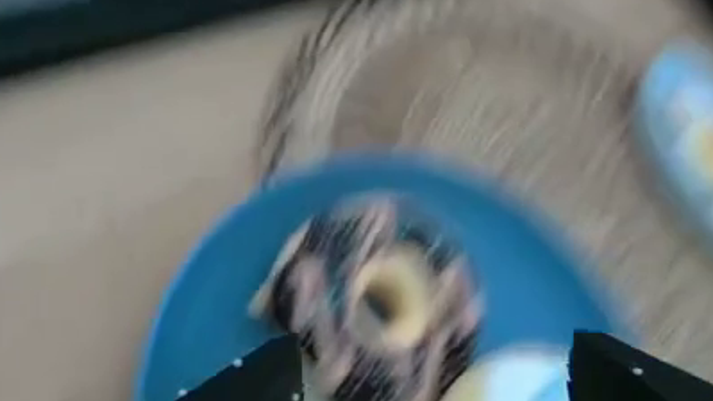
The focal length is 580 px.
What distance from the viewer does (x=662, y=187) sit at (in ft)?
1.237

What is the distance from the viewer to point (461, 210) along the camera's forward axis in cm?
24.6

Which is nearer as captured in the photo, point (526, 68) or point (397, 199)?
point (397, 199)

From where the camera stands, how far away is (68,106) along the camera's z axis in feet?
0.747

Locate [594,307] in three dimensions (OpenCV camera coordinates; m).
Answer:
(0.101, 0.045, 0.238)

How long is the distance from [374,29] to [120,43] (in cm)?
13.4

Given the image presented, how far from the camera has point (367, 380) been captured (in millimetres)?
187

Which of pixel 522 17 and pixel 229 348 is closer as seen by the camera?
pixel 229 348

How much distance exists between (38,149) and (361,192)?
118 mm

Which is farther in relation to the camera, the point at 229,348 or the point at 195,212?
the point at 195,212

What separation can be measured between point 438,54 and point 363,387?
0.708 ft

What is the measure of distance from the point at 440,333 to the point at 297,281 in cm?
5.5

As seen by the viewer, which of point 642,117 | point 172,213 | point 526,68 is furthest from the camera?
point 642,117

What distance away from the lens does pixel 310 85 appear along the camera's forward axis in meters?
0.283

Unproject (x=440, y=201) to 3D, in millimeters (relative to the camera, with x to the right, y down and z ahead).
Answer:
(36, 1, 244)

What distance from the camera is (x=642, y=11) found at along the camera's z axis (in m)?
0.492

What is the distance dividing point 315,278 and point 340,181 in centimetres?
4.3

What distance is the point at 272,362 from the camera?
3.52 inches

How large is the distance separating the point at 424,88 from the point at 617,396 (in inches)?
9.94

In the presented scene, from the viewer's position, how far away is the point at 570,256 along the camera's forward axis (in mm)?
245

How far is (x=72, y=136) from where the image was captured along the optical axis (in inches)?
8.74

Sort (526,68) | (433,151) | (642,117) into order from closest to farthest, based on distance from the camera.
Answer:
(433,151) < (526,68) < (642,117)

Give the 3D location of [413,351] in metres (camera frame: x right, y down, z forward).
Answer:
(0.020, 0.052, 0.197)
